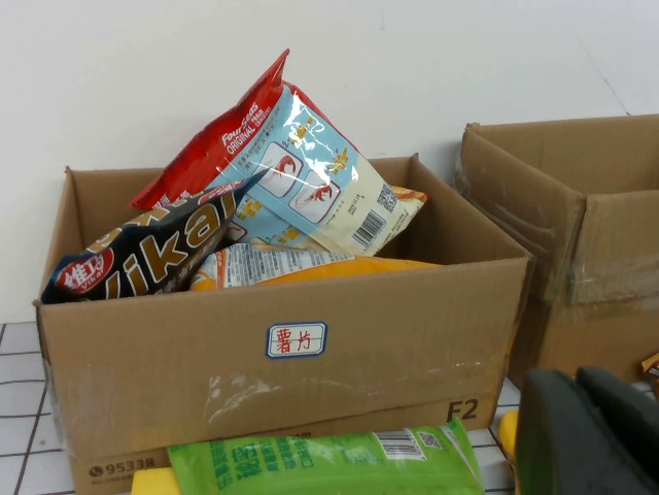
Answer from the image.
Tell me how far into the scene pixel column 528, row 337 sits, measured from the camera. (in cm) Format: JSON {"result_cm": 49.8}
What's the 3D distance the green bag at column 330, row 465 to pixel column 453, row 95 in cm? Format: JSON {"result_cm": 36.1}
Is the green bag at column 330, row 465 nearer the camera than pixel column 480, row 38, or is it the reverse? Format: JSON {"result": "green bag at column 330, row 465"}
